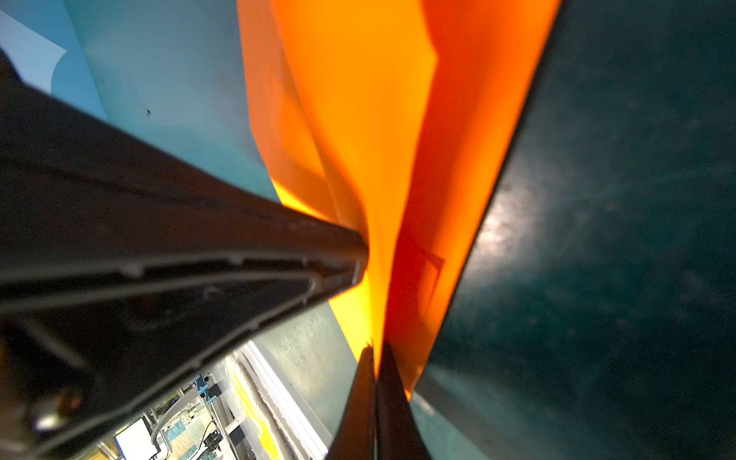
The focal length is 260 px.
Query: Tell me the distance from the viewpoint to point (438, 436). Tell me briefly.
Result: Estimated at 8.9 centimeters.
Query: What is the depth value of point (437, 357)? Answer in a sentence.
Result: Point (437, 357) sits about 7.7 centimeters away.
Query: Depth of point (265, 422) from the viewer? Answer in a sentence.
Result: It's roughly 27.2 centimeters from the lens.
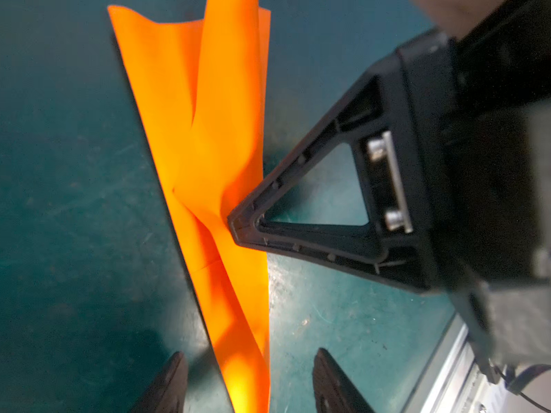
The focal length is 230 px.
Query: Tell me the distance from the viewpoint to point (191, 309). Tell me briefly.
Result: Estimated at 10.2 centimeters.
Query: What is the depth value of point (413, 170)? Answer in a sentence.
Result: Point (413, 170) sits about 6.7 centimeters away.
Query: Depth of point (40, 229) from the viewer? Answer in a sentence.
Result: It's roughly 7.4 centimeters from the lens.
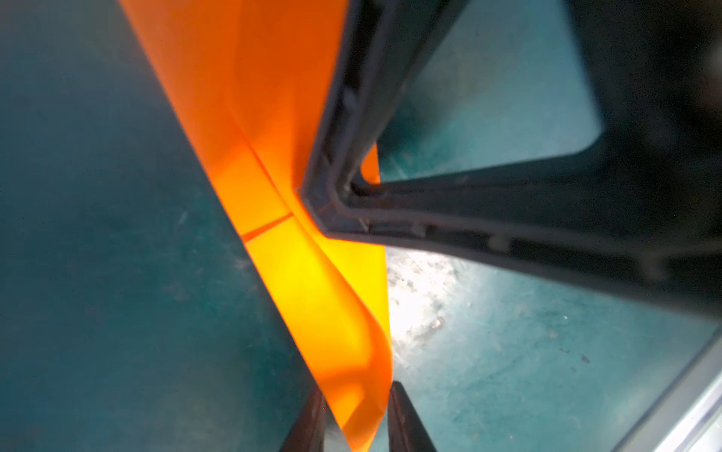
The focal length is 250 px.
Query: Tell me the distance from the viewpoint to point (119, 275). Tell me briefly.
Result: Estimated at 8.0 centimeters.
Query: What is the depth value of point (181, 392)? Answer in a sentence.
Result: Point (181, 392) sits about 8.8 centimeters away.
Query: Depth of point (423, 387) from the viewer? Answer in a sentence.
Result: It's roughly 10.5 centimeters from the lens.
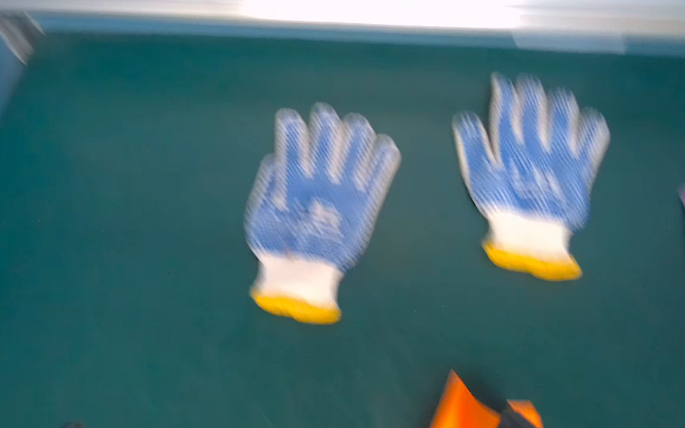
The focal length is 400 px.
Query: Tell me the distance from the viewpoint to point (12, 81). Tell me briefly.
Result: Estimated at 44.4 centimeters.
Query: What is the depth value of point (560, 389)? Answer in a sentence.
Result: Point (560, 389) sits about 35.6 centimeters away.
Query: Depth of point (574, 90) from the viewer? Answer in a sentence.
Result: It's roughly 49.0 centimeters from the lens.
